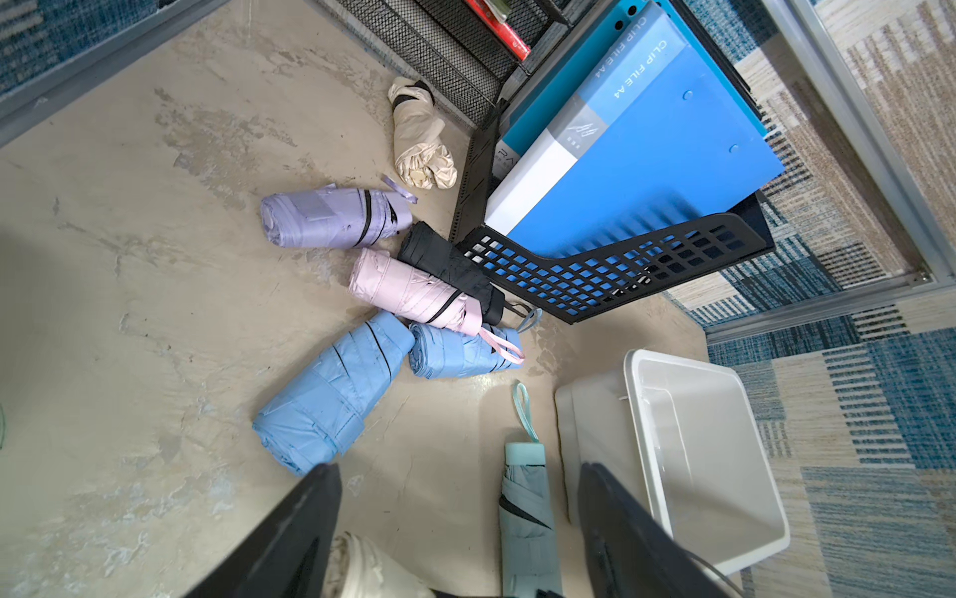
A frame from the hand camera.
The distance from the fingertips to the blue umbrella located at (310,424) is 9.1 inches.
